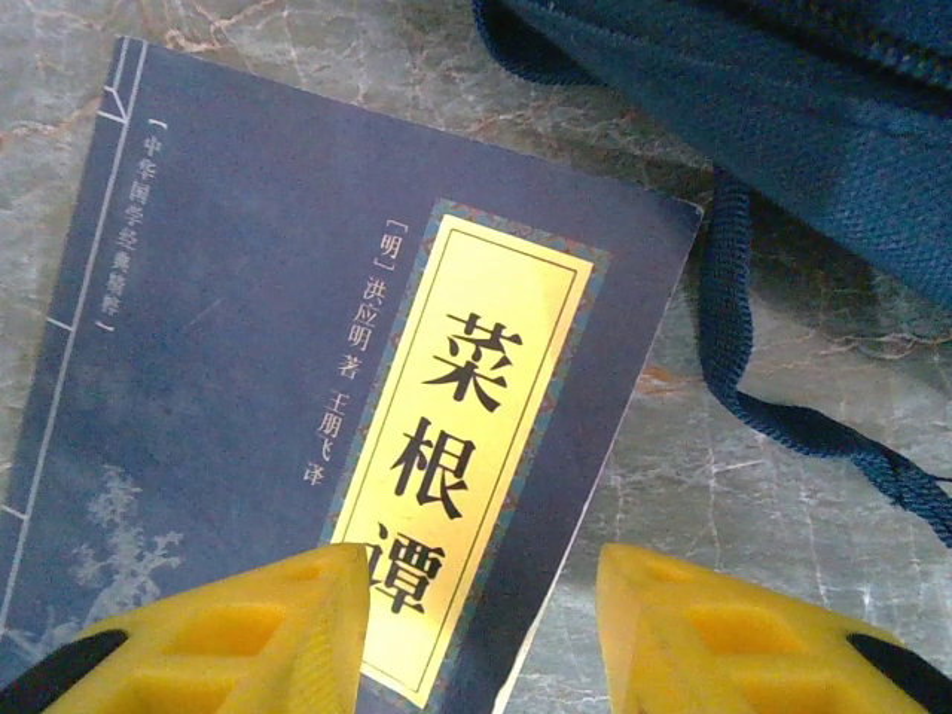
Input: Is the book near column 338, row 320 positioned less than 0.03m from the arm's fingertips? Answer in JSON.
Output: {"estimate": false}
Input: How far are the fingers' ends from the dark backpack strap near column 805, row 430 in m? Round it. Answer in JSON.
Output: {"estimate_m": 0.06}
Input: Which way is the yellow title label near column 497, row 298 from the hand, and how far along each of the hand's axes in m? Round it. Answer in JSON. Count right and down and forward as positive.
Output: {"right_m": 0.00, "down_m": -0.03, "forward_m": 0.04}
